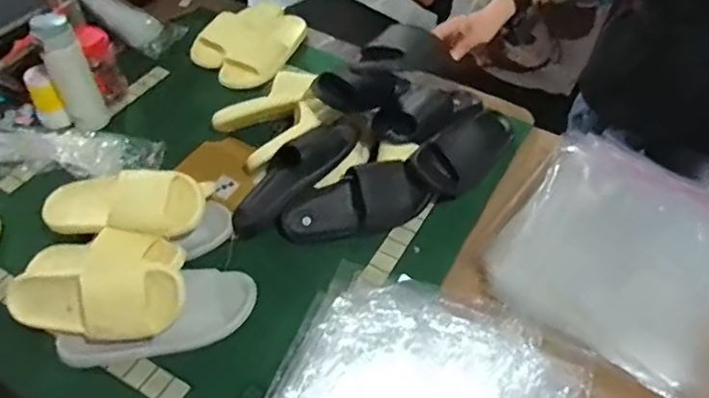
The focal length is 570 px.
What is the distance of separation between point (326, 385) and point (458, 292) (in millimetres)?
251

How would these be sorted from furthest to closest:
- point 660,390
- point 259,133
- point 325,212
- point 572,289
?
point 259,133, point 325,212, point 572,289, point 660,390

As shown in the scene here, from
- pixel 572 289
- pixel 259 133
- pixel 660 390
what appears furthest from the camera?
pixel 259 133

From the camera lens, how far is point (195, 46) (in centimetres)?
122.6

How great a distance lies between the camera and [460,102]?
1102mm

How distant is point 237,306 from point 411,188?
1.045 feet

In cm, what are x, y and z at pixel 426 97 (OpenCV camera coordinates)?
(12.8, -17.9, 100.5)

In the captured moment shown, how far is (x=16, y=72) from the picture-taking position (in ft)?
3.572

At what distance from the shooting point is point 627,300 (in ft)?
2.697

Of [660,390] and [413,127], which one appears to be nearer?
[660,390]

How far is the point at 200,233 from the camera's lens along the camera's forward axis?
891 mm

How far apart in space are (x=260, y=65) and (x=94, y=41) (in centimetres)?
30.3

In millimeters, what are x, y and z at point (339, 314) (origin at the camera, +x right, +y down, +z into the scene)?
(-20, 157, 790)

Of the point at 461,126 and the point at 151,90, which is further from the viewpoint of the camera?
the point at 151,90

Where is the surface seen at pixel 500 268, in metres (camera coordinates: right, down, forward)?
(0.226, 0.107, 0.874)

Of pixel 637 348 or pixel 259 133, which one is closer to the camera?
pixel 637 348

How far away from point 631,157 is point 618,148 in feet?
0.094

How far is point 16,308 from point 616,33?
104.6 cm

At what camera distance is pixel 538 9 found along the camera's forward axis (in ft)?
4.580

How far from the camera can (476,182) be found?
0.985 m

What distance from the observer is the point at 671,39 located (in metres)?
0.965

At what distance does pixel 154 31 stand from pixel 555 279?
0.958 meters

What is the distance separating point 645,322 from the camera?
2.613ft
